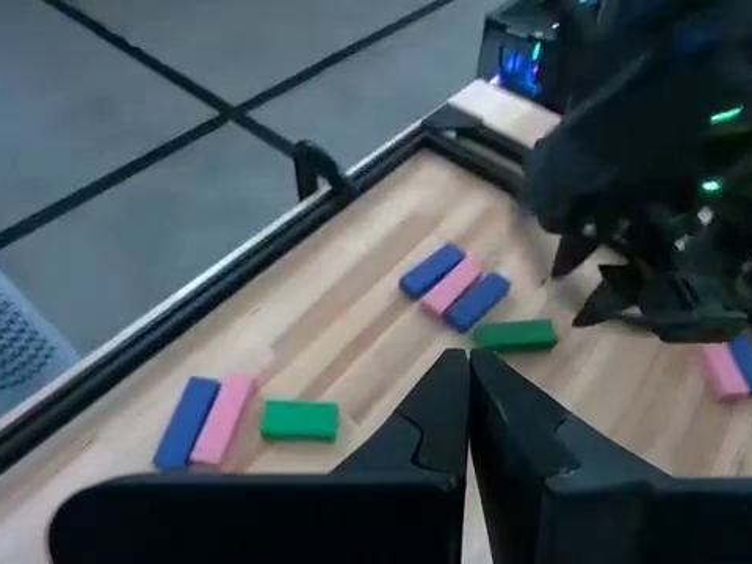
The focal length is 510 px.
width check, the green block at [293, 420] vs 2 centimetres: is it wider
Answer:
Yes.
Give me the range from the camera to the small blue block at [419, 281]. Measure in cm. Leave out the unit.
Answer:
50.8
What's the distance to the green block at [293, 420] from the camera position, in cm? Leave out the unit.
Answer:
41.2
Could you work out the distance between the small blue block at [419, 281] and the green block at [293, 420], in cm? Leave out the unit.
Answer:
18.0
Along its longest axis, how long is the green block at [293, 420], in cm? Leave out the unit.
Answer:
6.0
